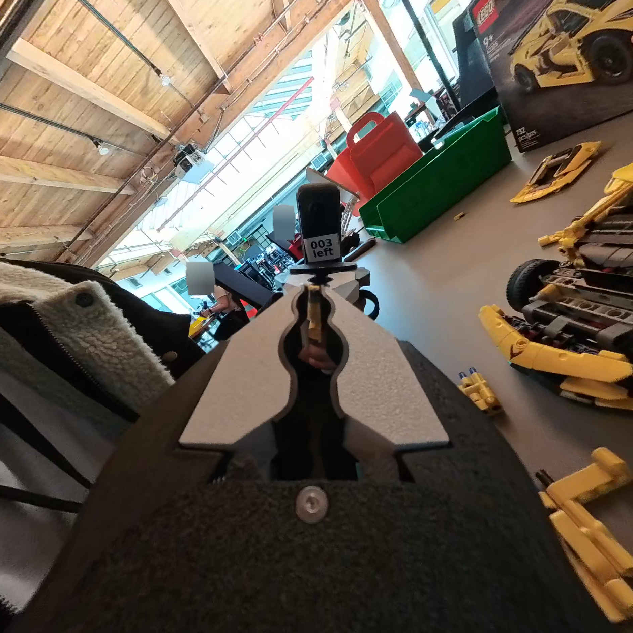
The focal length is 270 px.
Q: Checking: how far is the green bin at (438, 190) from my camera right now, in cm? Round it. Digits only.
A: 55
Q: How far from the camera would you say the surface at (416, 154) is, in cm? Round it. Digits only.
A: 107
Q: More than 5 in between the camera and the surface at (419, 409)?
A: No.
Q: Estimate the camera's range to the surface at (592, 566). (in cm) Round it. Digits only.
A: 10
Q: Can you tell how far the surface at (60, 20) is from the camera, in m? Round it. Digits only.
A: 2.38
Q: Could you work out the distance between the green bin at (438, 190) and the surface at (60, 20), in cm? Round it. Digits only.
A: 386
